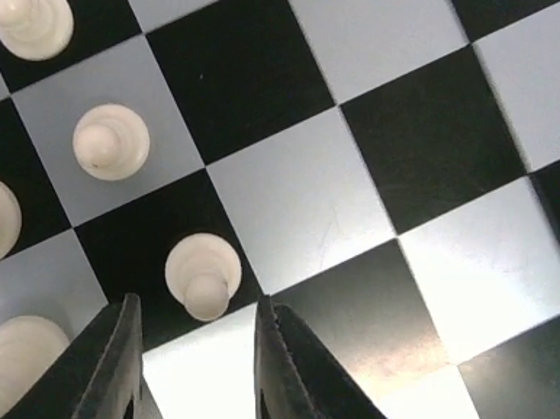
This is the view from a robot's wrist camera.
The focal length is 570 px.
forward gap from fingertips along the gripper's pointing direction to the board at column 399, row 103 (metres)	0.042
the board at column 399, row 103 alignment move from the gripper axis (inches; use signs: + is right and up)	[+1.7, +1.0]
